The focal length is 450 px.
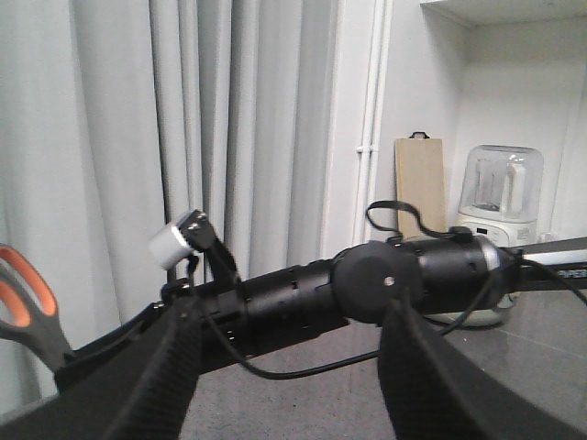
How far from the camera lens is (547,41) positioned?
1.30 m

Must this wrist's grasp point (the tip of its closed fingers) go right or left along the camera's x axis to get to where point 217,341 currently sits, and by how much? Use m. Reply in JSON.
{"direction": "left", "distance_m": 0.050}

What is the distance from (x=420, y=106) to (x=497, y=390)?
1304 mm

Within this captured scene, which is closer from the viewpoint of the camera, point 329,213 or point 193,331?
point 193,331

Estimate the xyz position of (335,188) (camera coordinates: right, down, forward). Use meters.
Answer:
(0.100, -0.032, 1.091)

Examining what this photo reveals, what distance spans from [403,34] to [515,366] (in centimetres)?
81.3

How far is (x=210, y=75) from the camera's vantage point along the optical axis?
2.539 ft

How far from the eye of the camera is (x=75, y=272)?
638 millimetres

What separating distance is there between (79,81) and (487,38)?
4.101ft

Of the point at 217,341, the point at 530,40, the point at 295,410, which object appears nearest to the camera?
the point at 217,341

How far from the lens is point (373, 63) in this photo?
43.07 inches

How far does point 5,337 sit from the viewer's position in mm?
288

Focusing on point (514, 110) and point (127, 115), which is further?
point (514, 110)

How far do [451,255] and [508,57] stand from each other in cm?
128.4

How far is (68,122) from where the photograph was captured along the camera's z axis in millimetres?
594

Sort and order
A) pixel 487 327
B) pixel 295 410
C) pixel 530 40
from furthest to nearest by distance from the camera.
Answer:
pixel 530 40 → pixel 487 327 → pixel 295 410

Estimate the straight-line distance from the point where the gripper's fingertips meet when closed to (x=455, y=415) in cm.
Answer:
5.1

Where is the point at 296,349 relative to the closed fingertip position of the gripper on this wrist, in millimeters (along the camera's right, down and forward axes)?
(5, 228, 683)

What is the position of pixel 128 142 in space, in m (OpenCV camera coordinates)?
(-0.255, -0.092, 0.702)

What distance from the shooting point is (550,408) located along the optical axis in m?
0.68

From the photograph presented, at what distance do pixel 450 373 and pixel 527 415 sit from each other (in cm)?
1.4

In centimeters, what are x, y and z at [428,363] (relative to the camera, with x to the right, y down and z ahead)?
(2.5, 3.0, 8.5)

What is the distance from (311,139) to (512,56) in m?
0.78

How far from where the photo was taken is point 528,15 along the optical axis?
49.83 inches

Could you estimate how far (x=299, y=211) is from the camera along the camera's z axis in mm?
1028

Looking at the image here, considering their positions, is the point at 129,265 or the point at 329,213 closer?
the point at 129,265

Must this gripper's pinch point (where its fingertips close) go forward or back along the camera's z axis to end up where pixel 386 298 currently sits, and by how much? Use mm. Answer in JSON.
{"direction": "forward", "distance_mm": 185}
